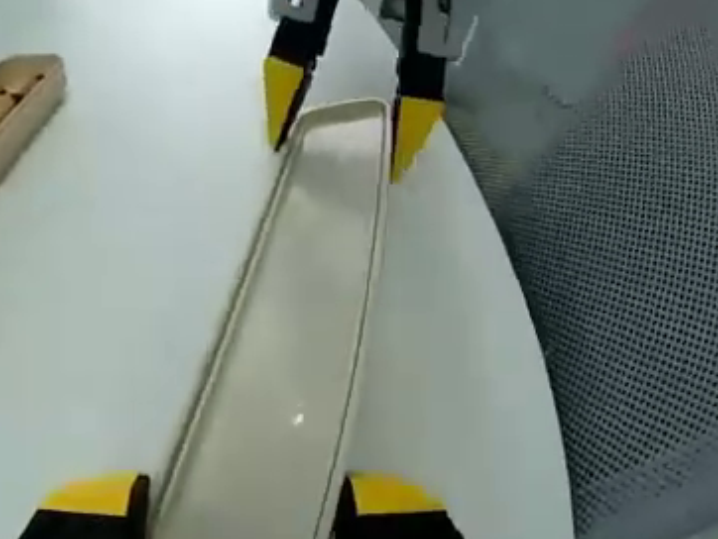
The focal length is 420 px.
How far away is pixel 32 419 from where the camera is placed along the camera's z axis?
0.098 metres

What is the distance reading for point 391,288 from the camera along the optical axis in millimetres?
180

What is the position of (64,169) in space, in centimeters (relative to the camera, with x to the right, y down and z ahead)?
(-13.6, -5.0, 15.9)

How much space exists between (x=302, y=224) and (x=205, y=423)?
88 millimetres

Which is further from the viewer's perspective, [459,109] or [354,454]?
[459,109]

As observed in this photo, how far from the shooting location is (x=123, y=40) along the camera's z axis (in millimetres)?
246

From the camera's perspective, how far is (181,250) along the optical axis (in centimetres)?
15.6

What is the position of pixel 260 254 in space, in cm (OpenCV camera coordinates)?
(-3.8, -0.6, 16.0)

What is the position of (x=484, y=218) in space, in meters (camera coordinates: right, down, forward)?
(0.074, -0.029, 0.235)

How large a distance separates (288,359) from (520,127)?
0.248m

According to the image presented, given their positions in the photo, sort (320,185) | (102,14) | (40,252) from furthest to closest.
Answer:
(102,14), (320,185), (40,252)

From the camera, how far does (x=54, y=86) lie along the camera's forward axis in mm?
174

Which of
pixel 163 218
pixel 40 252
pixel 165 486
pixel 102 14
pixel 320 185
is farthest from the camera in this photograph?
pixel 102 14

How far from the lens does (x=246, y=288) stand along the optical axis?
5.85 inches

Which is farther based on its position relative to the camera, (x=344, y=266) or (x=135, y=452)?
(x=344, y=266)

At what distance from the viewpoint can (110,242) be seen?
146 millimetres

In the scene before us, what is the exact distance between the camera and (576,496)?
0.549 feet

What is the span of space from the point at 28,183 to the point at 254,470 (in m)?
0.163

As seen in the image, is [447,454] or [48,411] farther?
[447,454]

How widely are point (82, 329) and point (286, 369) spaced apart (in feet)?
0.243

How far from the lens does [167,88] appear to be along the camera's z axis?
21.9 cm

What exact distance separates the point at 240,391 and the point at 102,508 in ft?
0.189

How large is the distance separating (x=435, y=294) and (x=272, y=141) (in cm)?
10.9
